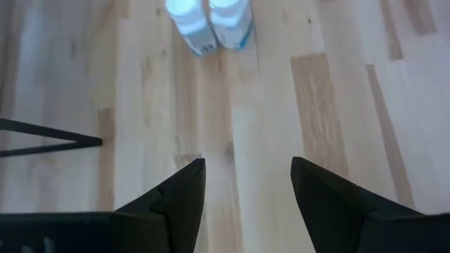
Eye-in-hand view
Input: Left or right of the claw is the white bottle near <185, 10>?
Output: Left
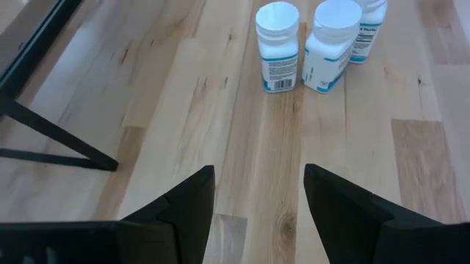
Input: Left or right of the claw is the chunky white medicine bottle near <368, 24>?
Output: Right
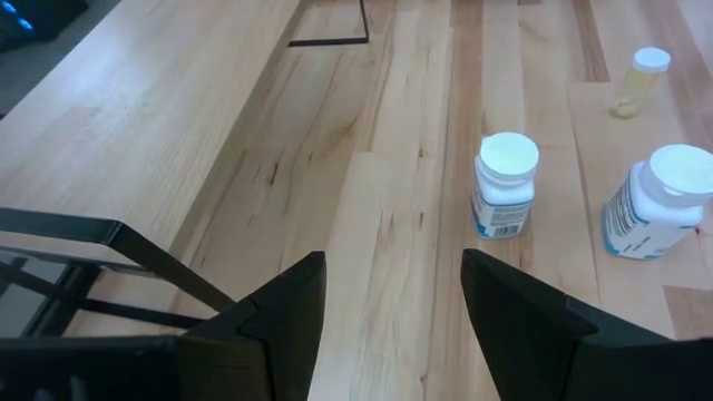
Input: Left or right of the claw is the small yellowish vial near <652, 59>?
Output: Right
